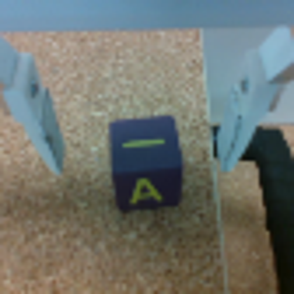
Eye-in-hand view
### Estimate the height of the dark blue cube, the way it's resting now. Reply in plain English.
Its top is 3.9cm up.

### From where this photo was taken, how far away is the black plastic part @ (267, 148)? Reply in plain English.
Roughly 30.4cm from the viewpoint.

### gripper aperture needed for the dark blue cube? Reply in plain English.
3.1cm, roughly.

